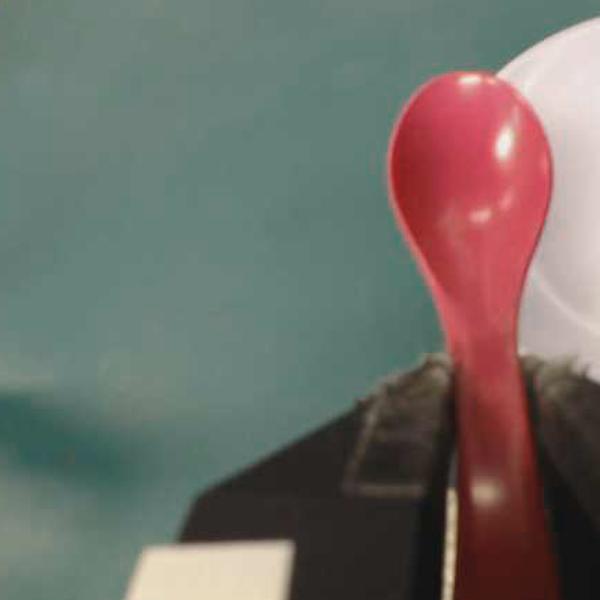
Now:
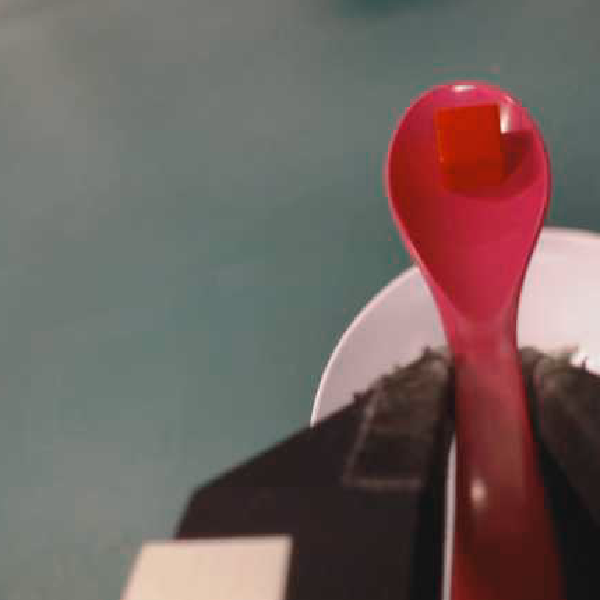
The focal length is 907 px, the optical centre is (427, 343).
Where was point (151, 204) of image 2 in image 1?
out of view
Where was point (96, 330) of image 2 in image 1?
[191, 109]
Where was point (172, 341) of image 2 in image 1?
[268, 123]
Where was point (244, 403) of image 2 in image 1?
[340, 186]
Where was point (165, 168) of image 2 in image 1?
out of view
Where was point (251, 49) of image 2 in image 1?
out of view
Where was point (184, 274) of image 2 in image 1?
[285, 61]
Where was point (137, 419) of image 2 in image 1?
[228, 194]
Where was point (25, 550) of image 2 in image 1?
[107, 309]
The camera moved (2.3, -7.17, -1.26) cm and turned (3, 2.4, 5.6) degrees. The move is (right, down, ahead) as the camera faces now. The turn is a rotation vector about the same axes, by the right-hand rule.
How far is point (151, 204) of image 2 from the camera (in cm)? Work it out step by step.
Match in image 1: out of view, so can't triangulate
Depth ≈ 48.8 cm
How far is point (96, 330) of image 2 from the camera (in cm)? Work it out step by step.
Match in image 1: (191, 109)
Lens distortion: small
Without the rotation = (191, 109) rotated by (-3, -2.4, -5.6) degrees = (133, 182)
Parallax in y = 182 - 330 = -148 px
Pixels from centre = 182 - 343 = -161 px
Depth = (focal length × move down - pixels from centre × move ahead) / parallax = (907 × (-7.17) - (-161) × (-1.26)) / (-148) = (-6503.19 - 202.86) / (-148) = -6706.05 / (-148) = 45.3 cm
